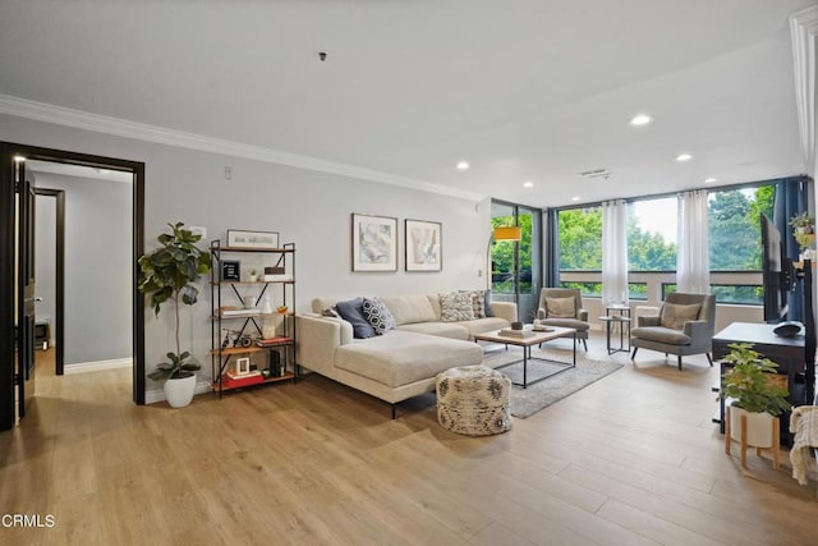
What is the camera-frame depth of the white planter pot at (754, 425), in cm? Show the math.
Edge pixels: (729, 425), (773, 425)
Real size parallel to the image plane ≈ 26.4 cm
Size in the image = 773 - 729 = 44 px
Focal length ≈ 380 px
Distance from the camera = focal length × real size / size in the image = 380 × 26.4 / 44 = 228.0 cm
